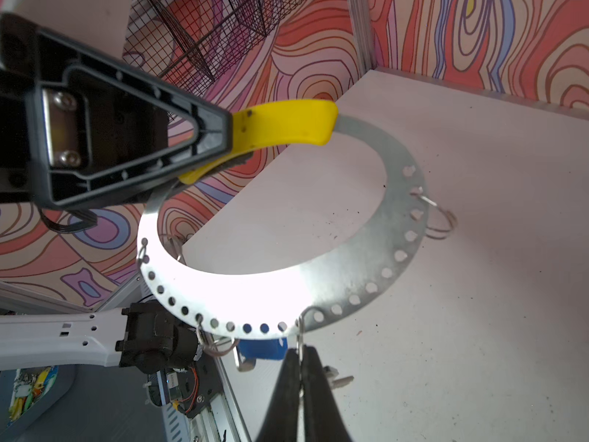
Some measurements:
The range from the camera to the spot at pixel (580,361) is 27.1cm.
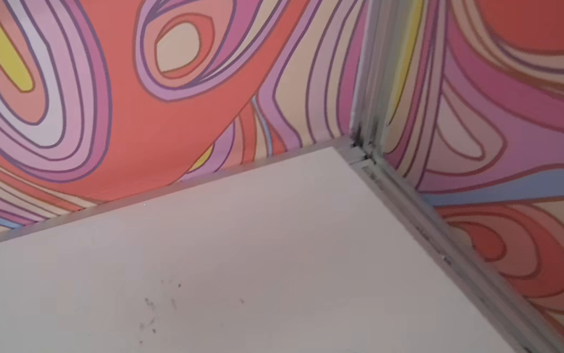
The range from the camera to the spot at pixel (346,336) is 37.5cm.
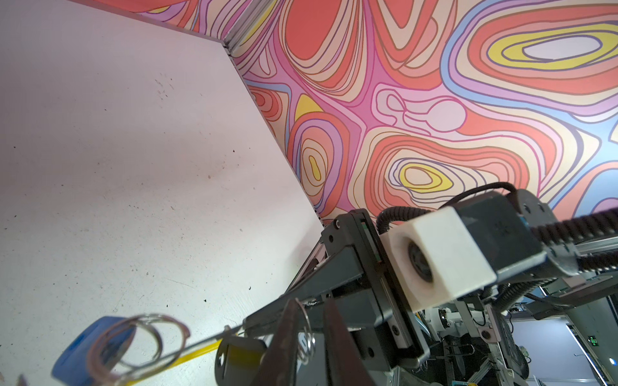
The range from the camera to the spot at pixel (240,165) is 59.1cm.
